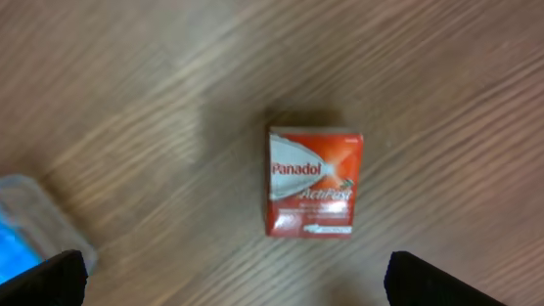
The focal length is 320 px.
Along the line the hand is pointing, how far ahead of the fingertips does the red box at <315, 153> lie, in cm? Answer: About 15.1 centimetres.
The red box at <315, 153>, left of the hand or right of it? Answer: Right.
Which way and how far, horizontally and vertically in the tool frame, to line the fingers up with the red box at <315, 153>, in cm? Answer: Right 6.4 centimetres and down 3.1 centimetres.
